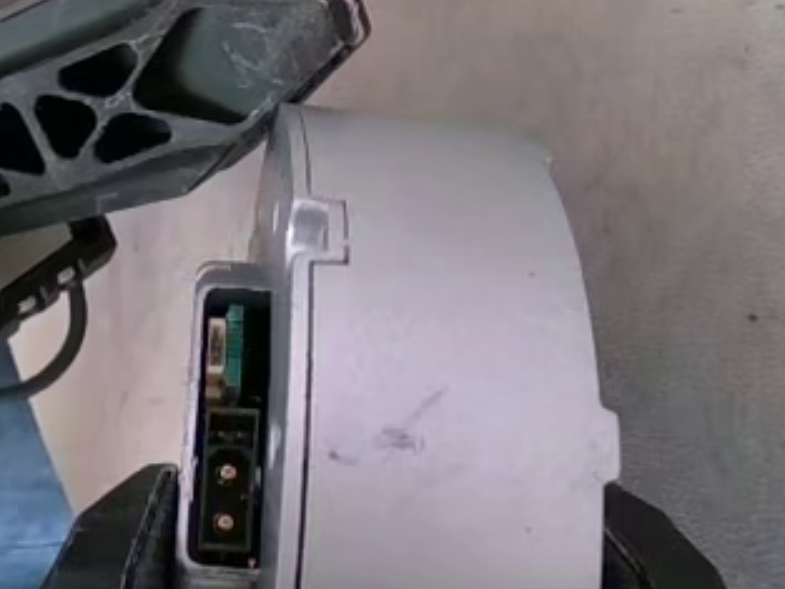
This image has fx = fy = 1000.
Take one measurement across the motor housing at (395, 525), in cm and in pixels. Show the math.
Actual span: about 3.5 cm
Edge pixels: (182, 516), (602, 535)
Apparent span = sqrt((602 - 182)^2 + (535 - 516)^2) = 420 px
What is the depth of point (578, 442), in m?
0.075
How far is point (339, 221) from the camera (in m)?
0.084
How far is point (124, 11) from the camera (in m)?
0.104
